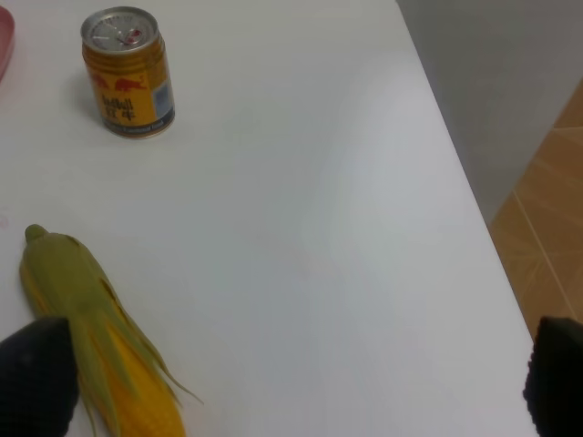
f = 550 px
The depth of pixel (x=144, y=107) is 50 cm.
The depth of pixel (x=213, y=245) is 45 cm.
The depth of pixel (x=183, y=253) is 44 cm.
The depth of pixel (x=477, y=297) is 44 cm.
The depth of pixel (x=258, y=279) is 43 cm.
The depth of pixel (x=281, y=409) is 37 cm.
